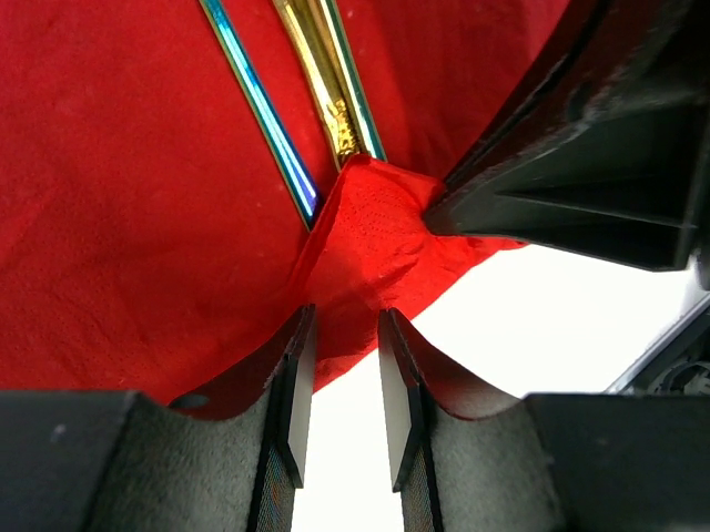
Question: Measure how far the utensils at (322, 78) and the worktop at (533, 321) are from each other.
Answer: About 16.4 centimetres apart.

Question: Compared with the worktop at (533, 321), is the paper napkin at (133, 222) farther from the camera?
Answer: Nope

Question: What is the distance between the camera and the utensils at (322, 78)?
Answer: 12.9 centimetres, roughly.

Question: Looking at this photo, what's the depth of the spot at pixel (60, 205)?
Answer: That's 10.8 centimetres.

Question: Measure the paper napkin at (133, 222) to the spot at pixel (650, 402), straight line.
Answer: They're about 12.1 centimetres apart.

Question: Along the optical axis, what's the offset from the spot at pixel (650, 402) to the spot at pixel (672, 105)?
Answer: That's about 5.1 centimetres.

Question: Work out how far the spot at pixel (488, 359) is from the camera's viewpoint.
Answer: I'd estimate 21.8 centimetres.

